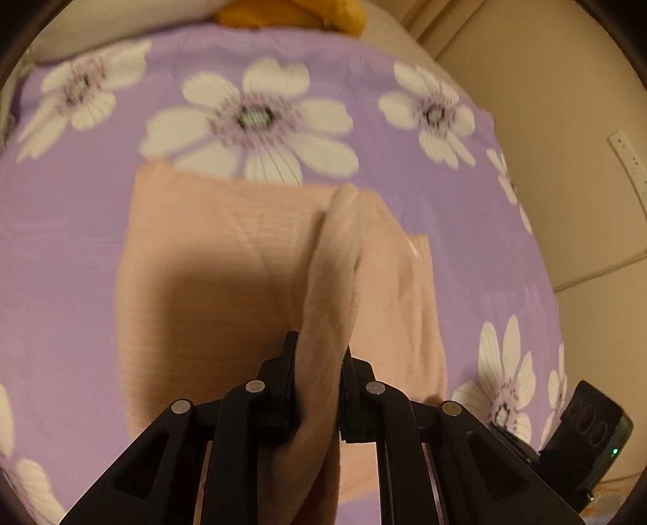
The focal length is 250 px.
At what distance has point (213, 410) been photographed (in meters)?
0.070

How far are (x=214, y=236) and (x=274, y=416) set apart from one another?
0.125 metres

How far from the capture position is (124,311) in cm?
12.1

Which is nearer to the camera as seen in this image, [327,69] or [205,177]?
[205,177]

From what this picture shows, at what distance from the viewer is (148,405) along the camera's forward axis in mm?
108

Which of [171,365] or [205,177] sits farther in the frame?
[205,177]

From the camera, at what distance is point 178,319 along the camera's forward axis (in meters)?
0.133

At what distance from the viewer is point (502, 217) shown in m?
0.346

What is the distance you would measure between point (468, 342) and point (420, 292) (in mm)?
90

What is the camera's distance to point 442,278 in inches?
8.93

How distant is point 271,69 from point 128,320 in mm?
332

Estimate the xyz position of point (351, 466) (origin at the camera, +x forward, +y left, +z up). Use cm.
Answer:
(13.7, -2.0, -13.2)

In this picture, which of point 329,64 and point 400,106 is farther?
point 400,106

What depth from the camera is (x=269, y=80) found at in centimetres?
24.7

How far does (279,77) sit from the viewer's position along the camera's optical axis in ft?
0.821

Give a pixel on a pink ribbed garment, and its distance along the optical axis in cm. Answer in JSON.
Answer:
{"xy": [210, 263], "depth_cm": 14.9}

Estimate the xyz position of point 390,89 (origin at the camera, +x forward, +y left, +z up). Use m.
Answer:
(0.304, -0.106, 0.299)

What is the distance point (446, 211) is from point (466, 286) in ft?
0.324

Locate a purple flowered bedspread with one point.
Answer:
[69,226]
